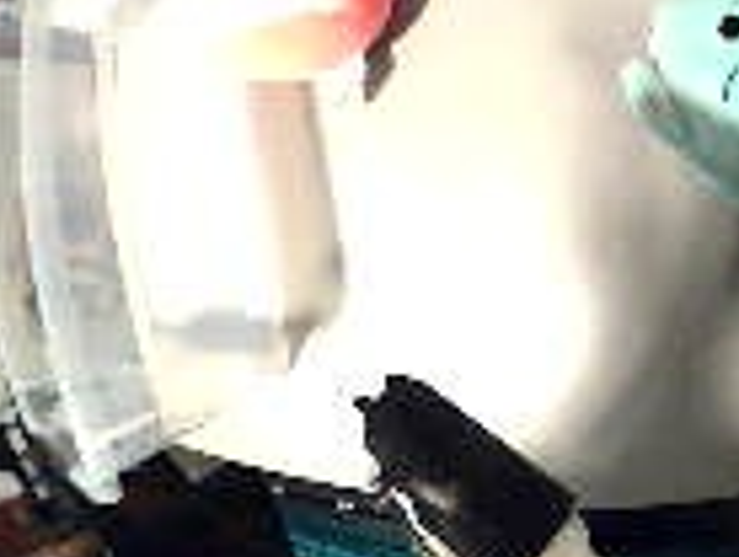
Point to a white table, then give the depth in metres.
(538, 270), 0.213 metres

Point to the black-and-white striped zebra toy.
not visible

